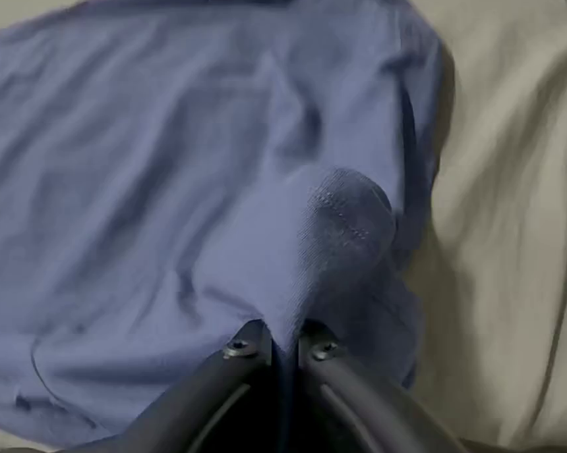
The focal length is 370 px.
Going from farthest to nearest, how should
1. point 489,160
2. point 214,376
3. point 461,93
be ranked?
point 461,93 > point 489,160 > point 214,376

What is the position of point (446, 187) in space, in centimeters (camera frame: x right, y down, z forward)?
(9.5, -2.0, 20.4)

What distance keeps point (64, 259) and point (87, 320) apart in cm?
4.8

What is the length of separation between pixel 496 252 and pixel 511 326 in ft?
0.136

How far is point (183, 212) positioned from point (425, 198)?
14.1 centimetres

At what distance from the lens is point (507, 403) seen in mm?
151

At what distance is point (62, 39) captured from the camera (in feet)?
1.094

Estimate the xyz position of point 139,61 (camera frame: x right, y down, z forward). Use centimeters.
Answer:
(-12.8, -14.2, 29.1)

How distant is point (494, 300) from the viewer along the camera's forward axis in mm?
173

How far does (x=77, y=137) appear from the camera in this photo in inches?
10.24

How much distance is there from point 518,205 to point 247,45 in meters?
0.234

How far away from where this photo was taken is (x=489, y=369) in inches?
6.31

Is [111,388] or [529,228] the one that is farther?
[529,228]

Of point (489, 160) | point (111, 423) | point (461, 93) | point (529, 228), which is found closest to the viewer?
point (111, 423)

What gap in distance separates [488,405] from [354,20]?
0.286 meters

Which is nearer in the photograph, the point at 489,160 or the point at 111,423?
the point at 111,423

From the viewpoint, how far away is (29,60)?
0.327m

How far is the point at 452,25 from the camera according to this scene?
0.264m

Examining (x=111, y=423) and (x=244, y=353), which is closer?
(x=244, y=353)

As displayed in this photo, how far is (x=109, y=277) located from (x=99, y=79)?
187mm

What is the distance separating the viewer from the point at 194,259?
0.669 feet

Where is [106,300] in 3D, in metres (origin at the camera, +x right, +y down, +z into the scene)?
(-0.102, 0.046, 0.203)

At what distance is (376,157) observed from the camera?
0.676 feet
